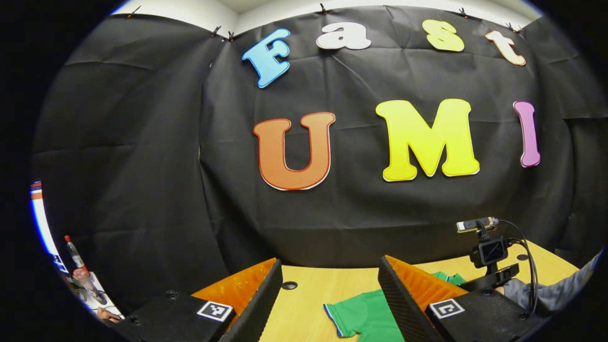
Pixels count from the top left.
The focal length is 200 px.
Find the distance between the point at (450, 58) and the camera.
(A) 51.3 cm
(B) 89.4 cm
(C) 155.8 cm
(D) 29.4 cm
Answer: A
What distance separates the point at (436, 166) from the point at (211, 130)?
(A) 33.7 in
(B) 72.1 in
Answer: A
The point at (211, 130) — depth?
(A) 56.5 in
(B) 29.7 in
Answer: B
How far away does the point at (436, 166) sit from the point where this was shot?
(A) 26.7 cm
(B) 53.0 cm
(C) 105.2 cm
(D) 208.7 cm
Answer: B
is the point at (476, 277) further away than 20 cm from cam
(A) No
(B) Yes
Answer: B
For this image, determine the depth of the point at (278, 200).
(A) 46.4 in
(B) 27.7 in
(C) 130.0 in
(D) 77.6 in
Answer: B
